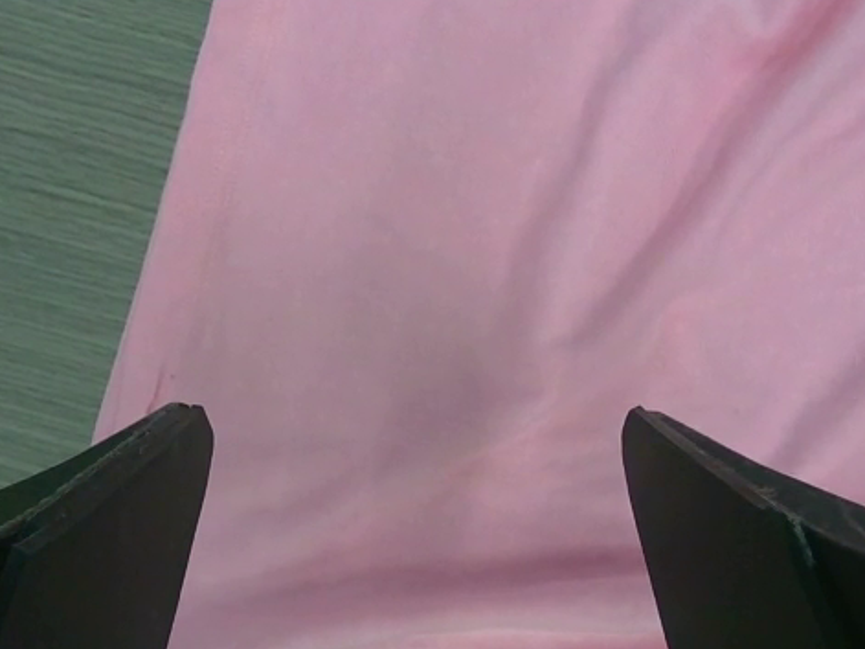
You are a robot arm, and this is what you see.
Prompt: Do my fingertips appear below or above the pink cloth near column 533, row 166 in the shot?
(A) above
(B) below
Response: (B) below

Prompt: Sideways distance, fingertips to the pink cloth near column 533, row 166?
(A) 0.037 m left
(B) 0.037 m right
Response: (B) 0.037 m right

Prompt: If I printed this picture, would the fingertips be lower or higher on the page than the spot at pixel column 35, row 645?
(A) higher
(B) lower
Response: (A) higher

